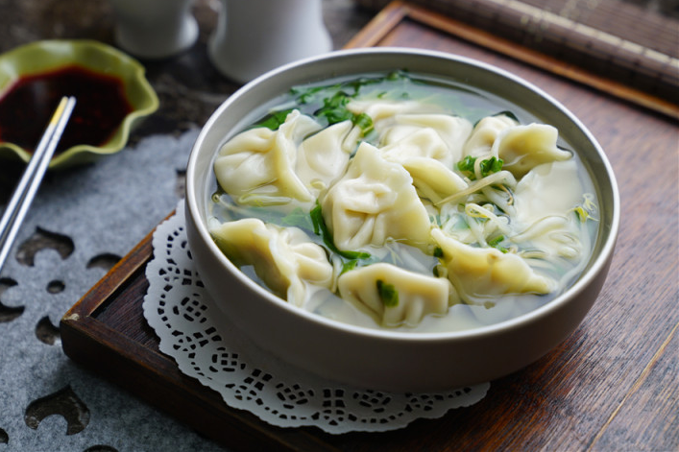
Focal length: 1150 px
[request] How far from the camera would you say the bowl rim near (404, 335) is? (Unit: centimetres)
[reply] Approximately 42.0 cm
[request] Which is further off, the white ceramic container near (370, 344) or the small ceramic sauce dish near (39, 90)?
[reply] The small ceramic sauce dish
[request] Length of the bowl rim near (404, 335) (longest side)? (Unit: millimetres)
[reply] Approximately 163 mm
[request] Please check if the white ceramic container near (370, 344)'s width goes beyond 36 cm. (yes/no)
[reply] No
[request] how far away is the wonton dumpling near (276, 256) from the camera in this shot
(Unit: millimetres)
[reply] Approximately 455 mm
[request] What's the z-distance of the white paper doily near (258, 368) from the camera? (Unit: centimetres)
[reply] Approximately 47.4 cm
